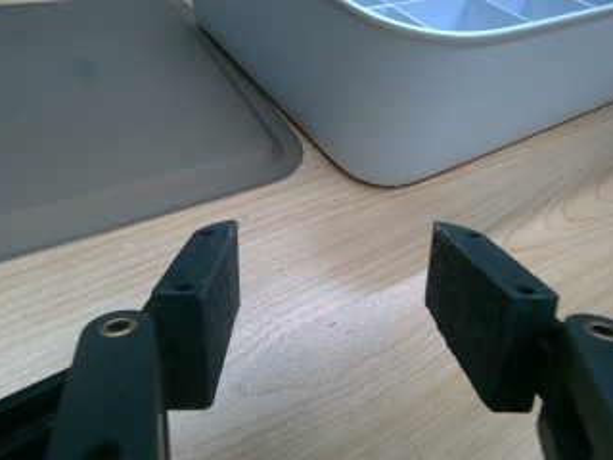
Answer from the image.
(1) The spot at pixel 52,167 is how far from the camera, in mm? Roughly is fine.
Solution: 186 millimetres
(2) Is the spot at pixel 148,81 nearer the camera than the spot at pixel 223,401, or is it the reverse?
Solution: the spot at pixel 223,401
(3) How distant is the spot at pixel 385,229 from the spot at pixel 257,376, in mm? Roughly is fine.
Solution: 88 millimetres
(4) Estimate the camera's range to the spot at pixel 385,229. In mm, please. Roughly is fine.
Solution: 188 millimetres
(5) Find the distance between the spot at pixel 403,60 and the camera. In mm, please. Roughly is fine.
Solution: 152 millimetres
(6) How far back from the lens is the spot at pixel 414,248, in mm? Roughly is fine.
Solution: 182 millimetres
(7) How far from the camera would you say the spot at pixel 257,376 is, in mm? Roughly is fine.
Solution: 136 millimetres
